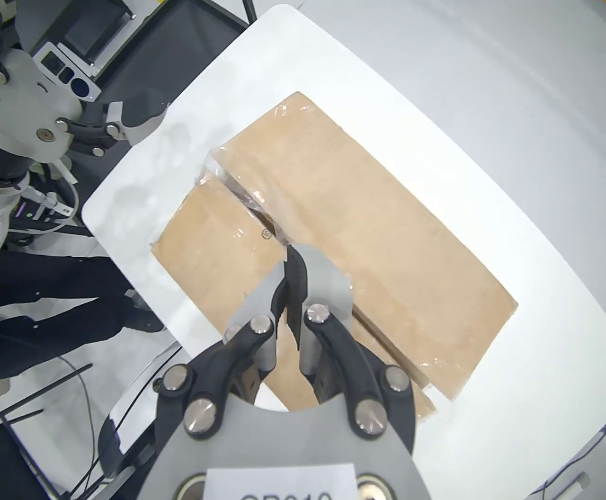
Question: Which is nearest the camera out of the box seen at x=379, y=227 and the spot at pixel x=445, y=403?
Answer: the box seen at x=379, y=227

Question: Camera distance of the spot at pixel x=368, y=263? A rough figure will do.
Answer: 22 centimetres

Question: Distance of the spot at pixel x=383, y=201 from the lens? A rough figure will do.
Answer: 23 centimetres

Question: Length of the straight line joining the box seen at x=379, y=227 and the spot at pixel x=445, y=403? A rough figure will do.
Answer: 35 centimetres

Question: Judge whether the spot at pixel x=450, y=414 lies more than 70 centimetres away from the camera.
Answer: nope

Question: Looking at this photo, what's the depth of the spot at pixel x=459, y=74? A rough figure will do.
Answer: 99 centimetres

